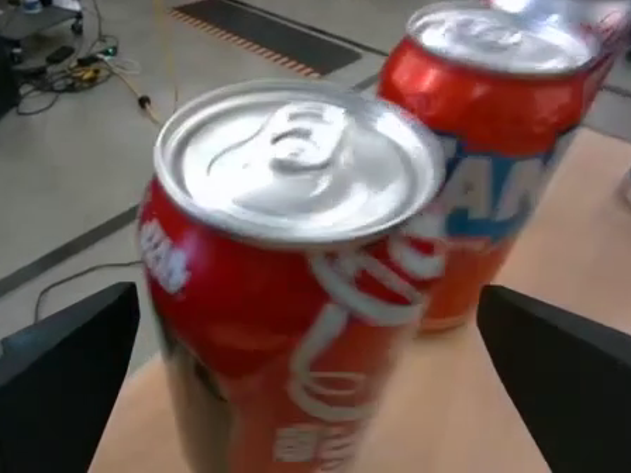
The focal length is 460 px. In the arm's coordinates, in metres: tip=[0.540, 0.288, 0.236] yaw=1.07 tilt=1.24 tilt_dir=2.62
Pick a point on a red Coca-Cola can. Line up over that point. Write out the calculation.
Red Coca-Cola can: pixel (290, 234)
Going straight down, the gripper lands at: (311, 304)
Offset right in the image ≈ -0.008 m
Offset up in the image ≈ -0.021 m, after correcting for the viewing angle (in raw pixels, the point is above the landing spot)
Image right, in the arm's axes = (cos(yaw), sin(yaw)) = (cos(1.07), sin(1.07)) = (0.480, 0.877)
Image up, in the arm's axes = (-sin(yaw), cos(yaw)) = (-0.877, 0.480)
Move = offset right * image right + offset up * image up = -0.008 * (0.480, 0.877) + (-0.021) * (-0.877, 0.480) = (0.015, -0.017) m
Target = tip + move = (0.540, 0.288) + (0.015, -0.017) = (0.555, 0.271) m
Length of the move = sqrt(0.015^2 + (-0.017)^2) = 0.023 m
Lined up already (within 0.02 m)? 0.023 >= 0.02, so no
